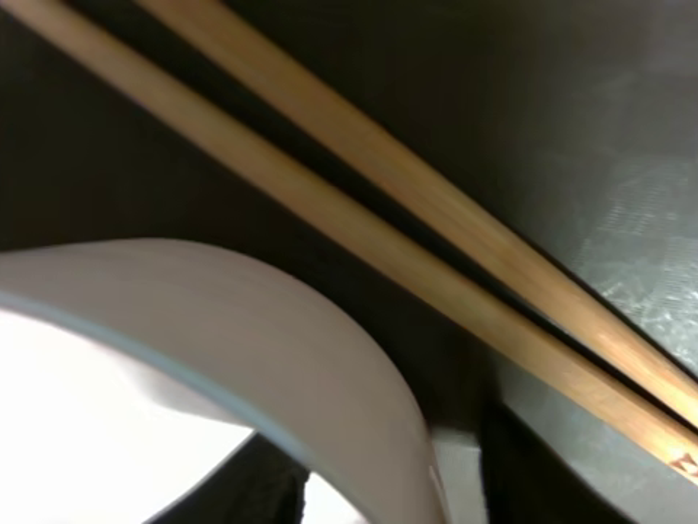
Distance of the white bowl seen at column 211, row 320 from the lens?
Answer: 6 centimeters.
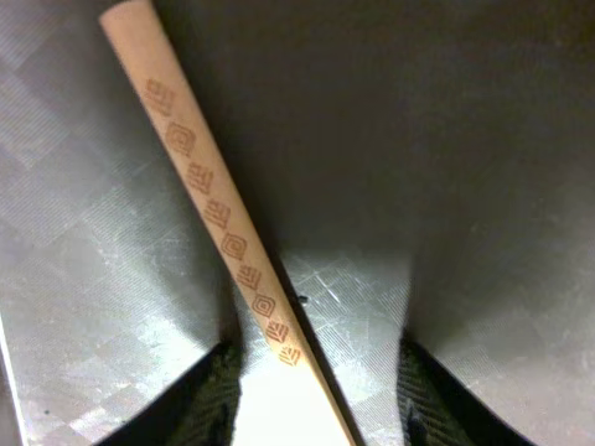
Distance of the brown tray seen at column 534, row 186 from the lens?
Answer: 7 centimeters.
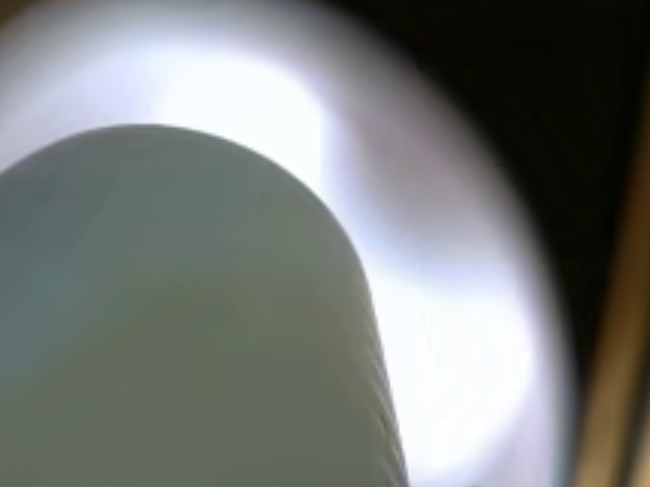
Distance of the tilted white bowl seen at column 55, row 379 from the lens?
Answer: 7 centimeters.
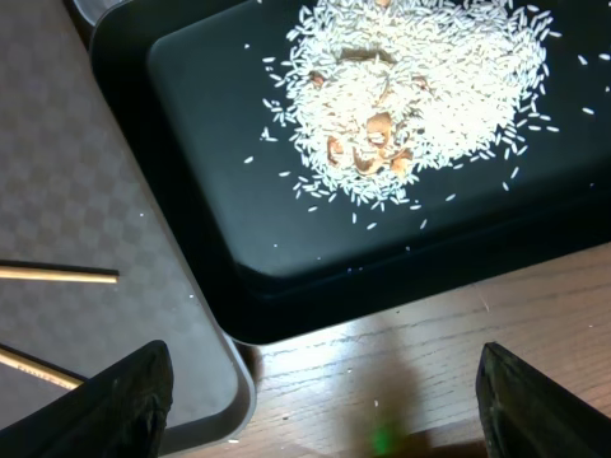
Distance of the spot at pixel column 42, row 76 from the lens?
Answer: 24 centimeters.
